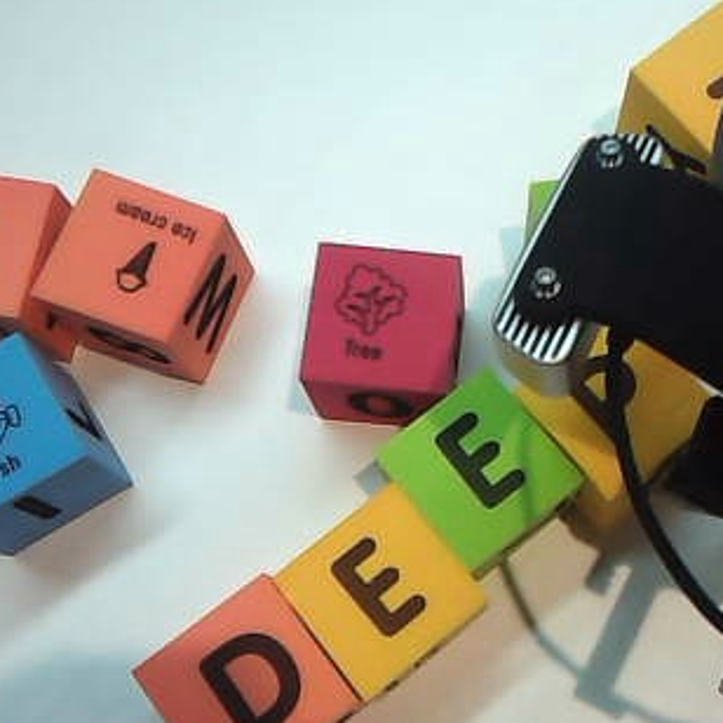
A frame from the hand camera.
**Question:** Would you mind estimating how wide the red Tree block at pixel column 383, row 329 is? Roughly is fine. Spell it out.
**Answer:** five centimetres

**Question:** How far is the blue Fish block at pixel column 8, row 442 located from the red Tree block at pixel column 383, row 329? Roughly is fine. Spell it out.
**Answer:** thirteen centimetres

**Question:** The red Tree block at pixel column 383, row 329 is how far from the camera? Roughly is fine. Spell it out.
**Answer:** thirty-six centimetres

